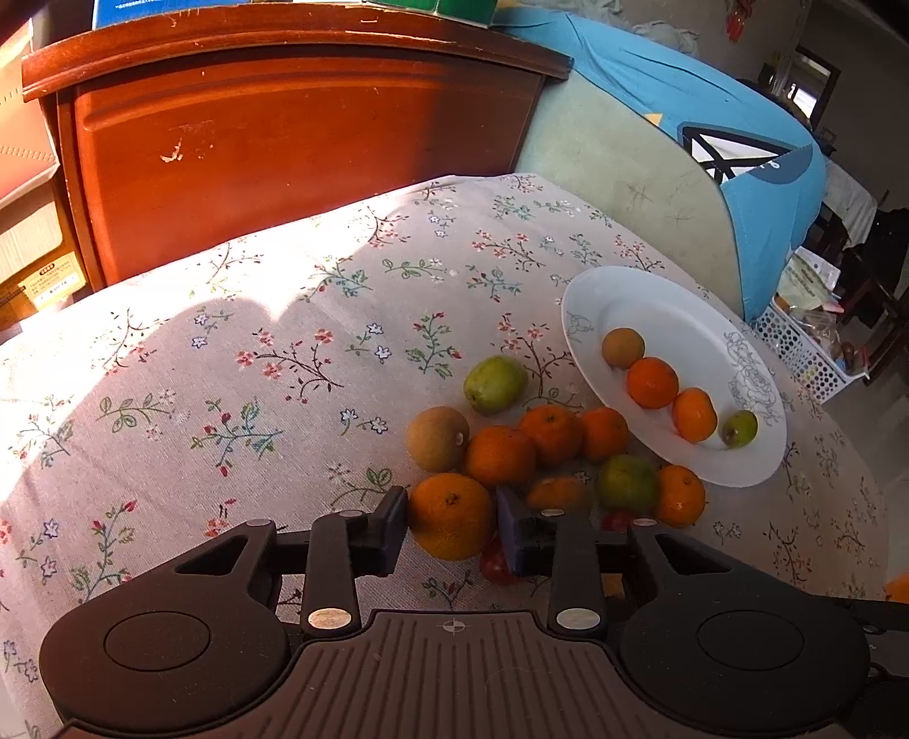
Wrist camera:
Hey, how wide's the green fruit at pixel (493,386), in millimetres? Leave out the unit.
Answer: 33
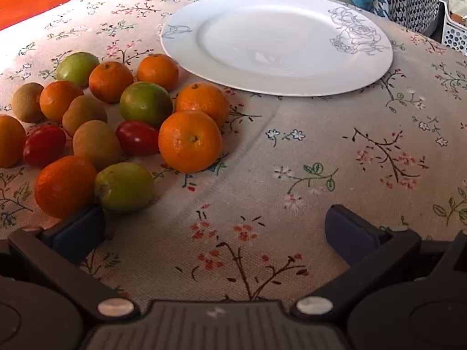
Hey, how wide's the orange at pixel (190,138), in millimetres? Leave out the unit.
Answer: 32
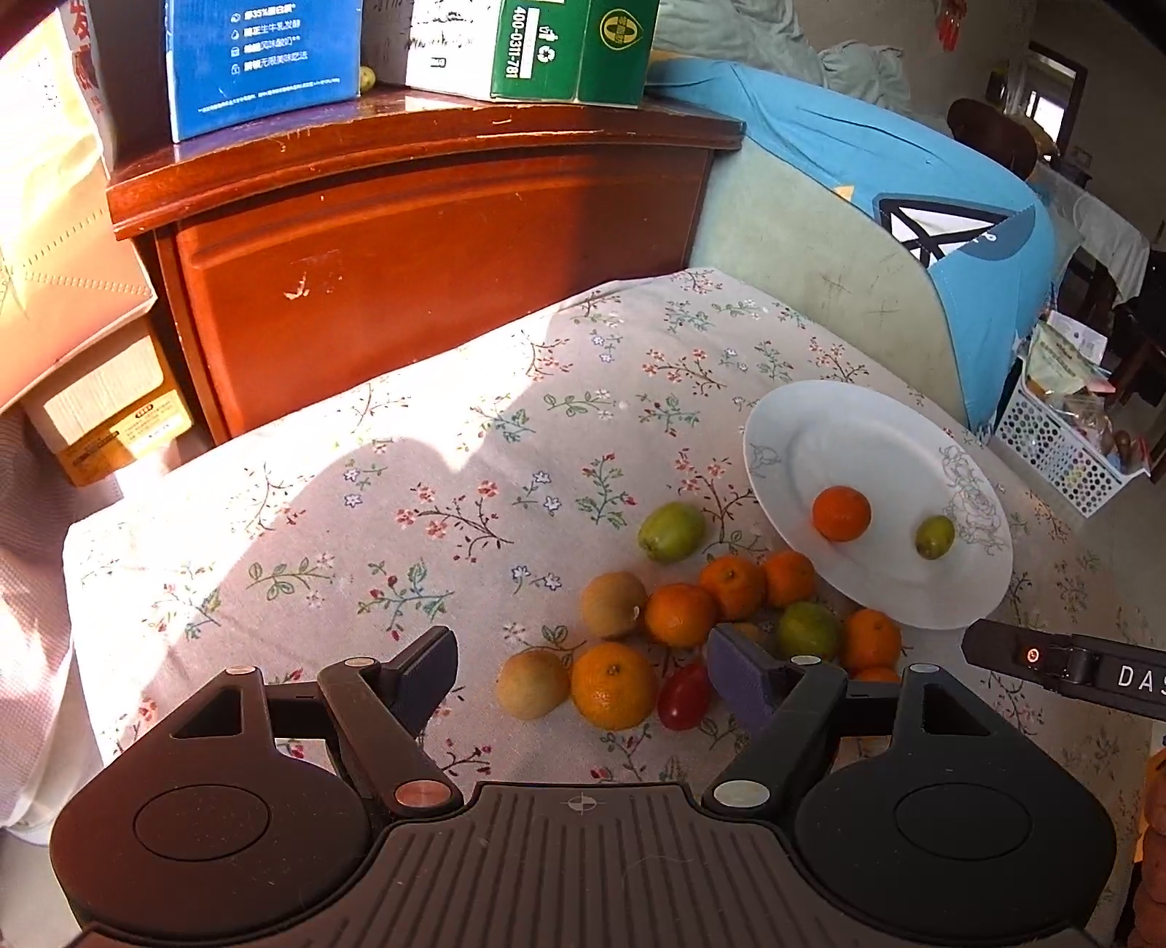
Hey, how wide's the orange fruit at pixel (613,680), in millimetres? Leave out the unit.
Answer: 32
